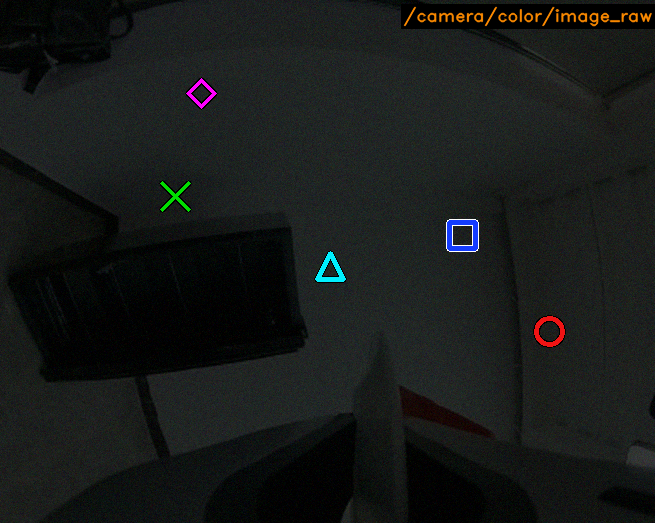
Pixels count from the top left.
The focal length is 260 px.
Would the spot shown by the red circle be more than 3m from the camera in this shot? No
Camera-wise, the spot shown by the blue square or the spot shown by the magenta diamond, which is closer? The spot shown by the magenta diamond
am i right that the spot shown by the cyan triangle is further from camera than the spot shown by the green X Yes
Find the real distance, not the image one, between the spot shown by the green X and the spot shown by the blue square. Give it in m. Roughly 1.81m
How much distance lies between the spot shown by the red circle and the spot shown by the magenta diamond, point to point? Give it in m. Roughly 2.40m
